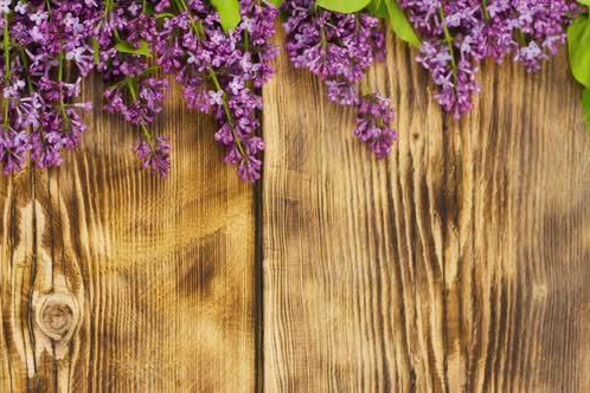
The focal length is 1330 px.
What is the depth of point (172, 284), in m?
0.71
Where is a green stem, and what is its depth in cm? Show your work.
Pixel: (6, 66)
Endpoints: (6, 13), (6, 129)
Span in pixels = 129 − 13 = 116 px
Real span ≈ 5.6 cm
Distance = focal length × real span ÷ span in pixels = 1330 × 5.6 ÷ 116 = 64.2 cm
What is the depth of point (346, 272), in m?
0.73
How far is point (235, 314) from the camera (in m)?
0.72
